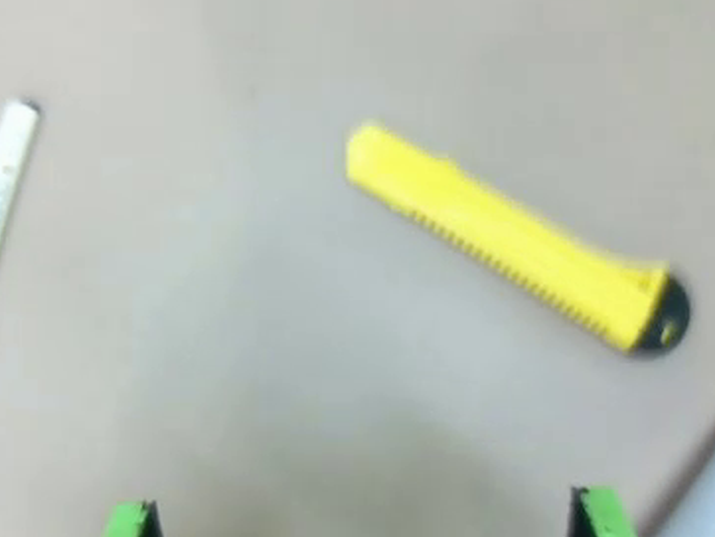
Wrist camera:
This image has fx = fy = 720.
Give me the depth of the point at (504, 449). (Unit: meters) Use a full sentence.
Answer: The range from the camera to the point at (504, 449) is 0.261 m.
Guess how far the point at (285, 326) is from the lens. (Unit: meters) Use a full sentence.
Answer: The camera sees the point at (285, 326) at a depth of 0.255 m.
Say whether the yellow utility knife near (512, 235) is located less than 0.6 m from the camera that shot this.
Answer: Yes
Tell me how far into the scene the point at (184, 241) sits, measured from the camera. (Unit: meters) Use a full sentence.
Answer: The point at (184, 241) is at a depth of 0.254 m.
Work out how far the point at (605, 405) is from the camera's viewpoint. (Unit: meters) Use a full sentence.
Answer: The distance between the lens and the point at (605, 405) is 0.270 m.
